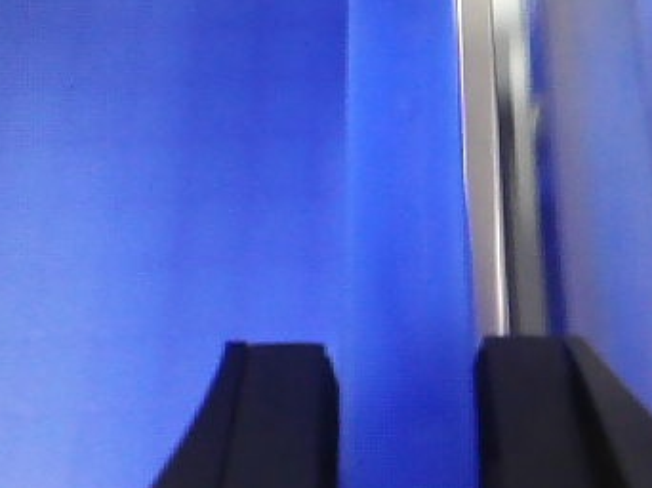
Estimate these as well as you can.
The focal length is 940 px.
farther from camera: the spot at x=353, y=256 than the spot at x=544, y=105? Write 1 for yes and 0 for no.

0

How far away does the spot at x=311, y=67 sit from the point where this was shot?

313 mm

Is it the case that the spot at x=109, y=164 lies farther from the camera than the spot at x=414, y=361? Write 1 for yes and 0 for no.

1

Tell me the distance from the camera to the spot at x=77, y=73.

317 mm

Let me know the depth of the spot at x=159, y=138.

308 mm

